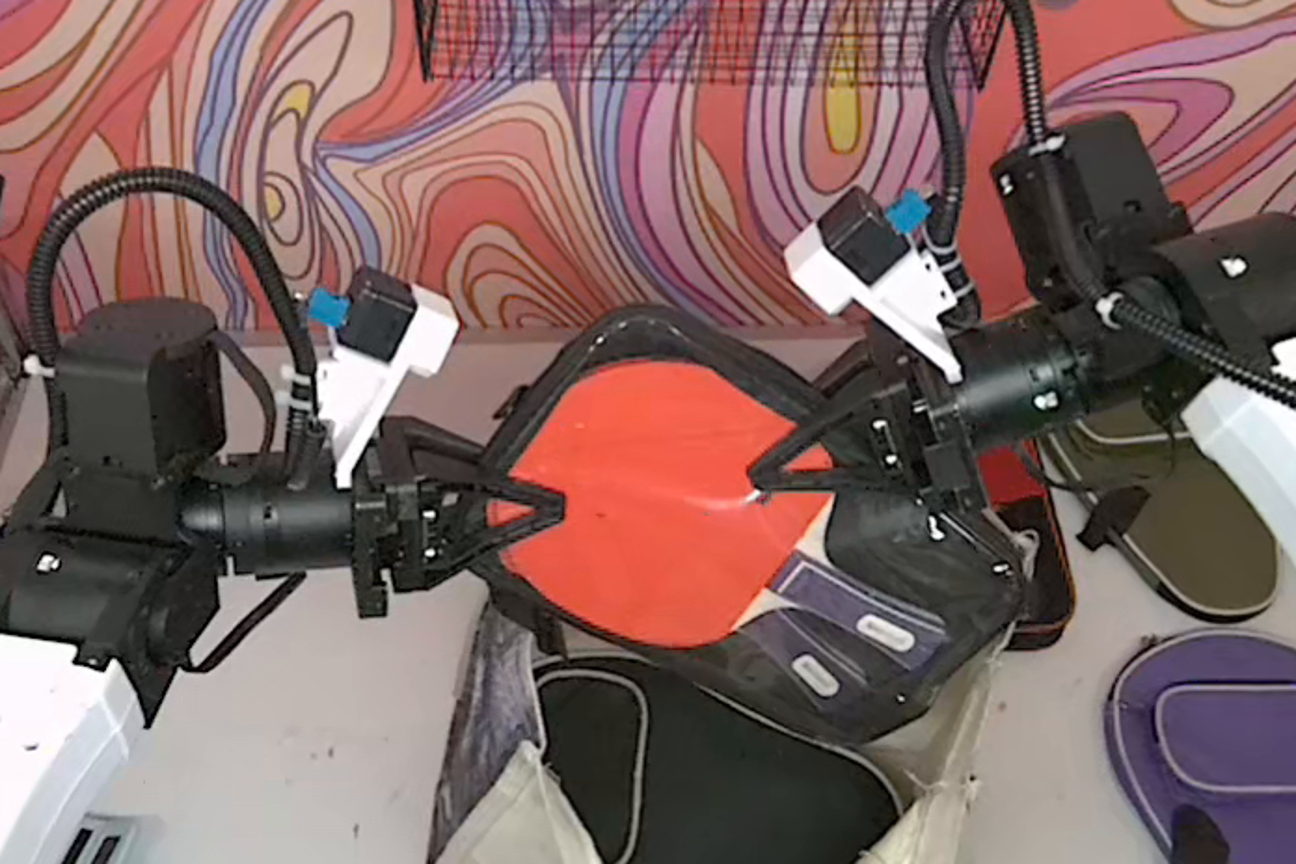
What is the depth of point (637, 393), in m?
0.634
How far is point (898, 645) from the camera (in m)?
0.713
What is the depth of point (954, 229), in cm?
59.9
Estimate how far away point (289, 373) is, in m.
0.593
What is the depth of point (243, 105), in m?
1.084
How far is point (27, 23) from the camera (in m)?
1.007
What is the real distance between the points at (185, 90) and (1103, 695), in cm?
83.4
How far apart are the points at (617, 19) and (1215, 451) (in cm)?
63.6
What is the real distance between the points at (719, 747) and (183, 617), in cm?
44.2
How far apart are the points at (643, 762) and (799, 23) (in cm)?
56.5
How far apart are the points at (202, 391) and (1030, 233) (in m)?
0.374
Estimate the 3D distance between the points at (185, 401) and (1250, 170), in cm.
93.8
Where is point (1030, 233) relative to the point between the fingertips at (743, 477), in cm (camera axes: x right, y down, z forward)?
12.5, -11.1, -5.1
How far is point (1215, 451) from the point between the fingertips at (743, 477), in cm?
21.6
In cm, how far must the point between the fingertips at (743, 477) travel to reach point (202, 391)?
25.9
